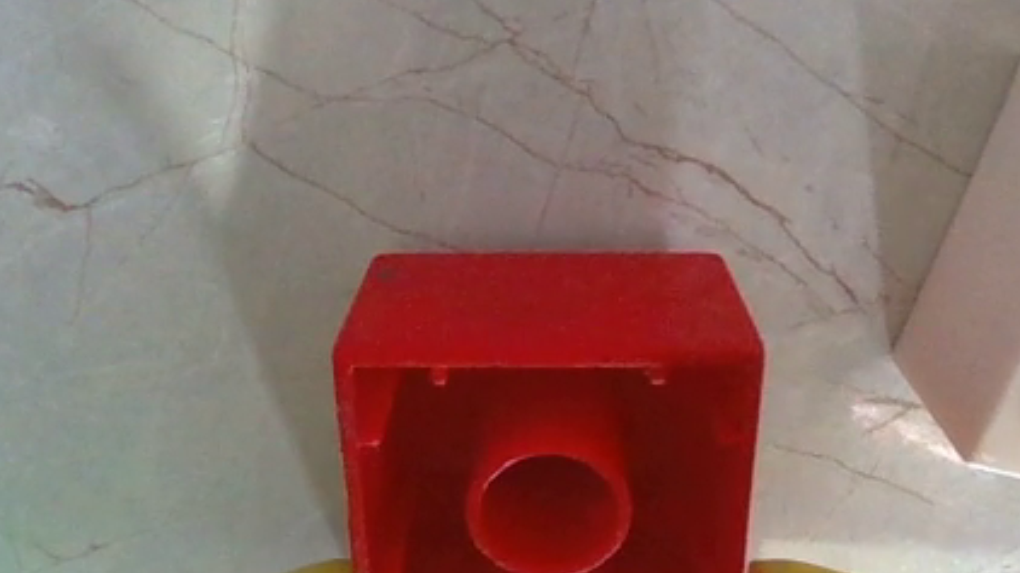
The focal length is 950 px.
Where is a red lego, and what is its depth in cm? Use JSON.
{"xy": [552, 407], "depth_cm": 8.0}
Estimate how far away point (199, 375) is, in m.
0.09
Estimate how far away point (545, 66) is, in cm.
8.3
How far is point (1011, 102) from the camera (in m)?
0.08
